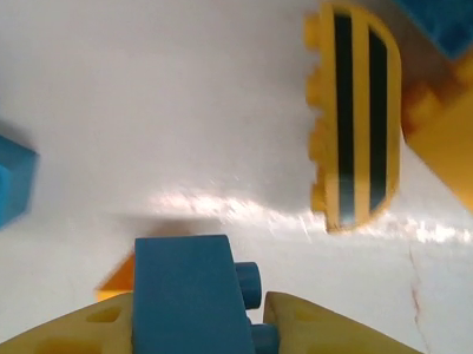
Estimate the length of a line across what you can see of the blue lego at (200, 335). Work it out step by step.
Physical size ≈ 1.9 cm
Opposite edges: (133, 335), (251, 335)
Size in pixels = 251 - 133 = 118 px
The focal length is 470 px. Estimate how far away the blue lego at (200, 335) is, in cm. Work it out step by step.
Distance from the camera = focal length · physical size / size in pixels = 470 · 1.9 / 118 = 7.6 cm
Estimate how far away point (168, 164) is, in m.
0.178
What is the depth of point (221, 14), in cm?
15.3
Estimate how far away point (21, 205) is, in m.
0.202
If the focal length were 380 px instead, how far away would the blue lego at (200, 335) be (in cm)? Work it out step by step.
Distance from the camera = focal length · physical size / size in pixels = 380 · 1.9 / 118 = 6.1 cm
